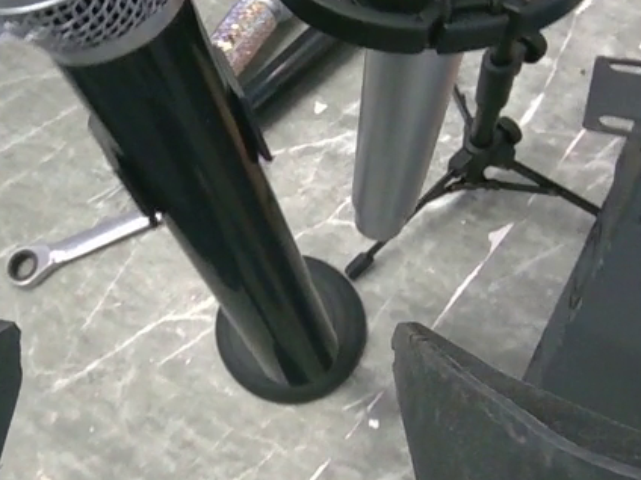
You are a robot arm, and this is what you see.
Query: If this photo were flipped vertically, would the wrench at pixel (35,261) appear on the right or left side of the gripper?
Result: Left
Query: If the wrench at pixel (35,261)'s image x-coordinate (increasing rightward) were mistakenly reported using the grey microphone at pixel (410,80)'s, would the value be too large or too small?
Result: Too large
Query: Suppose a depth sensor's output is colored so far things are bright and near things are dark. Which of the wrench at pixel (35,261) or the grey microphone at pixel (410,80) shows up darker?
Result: The grey microphone
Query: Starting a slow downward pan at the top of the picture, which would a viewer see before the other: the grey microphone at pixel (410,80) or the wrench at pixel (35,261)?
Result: The grey microphone
